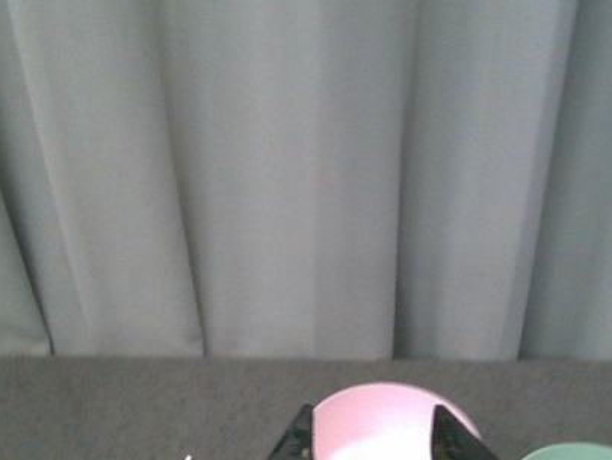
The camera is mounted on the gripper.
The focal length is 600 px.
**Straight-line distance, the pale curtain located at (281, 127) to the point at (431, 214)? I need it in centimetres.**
14.3

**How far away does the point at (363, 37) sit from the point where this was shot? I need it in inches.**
15.8

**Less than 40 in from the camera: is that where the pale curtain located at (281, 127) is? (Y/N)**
Y

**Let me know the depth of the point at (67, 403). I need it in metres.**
0.493

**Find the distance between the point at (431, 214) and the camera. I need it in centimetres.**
48.8

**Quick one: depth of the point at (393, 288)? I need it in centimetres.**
51.0

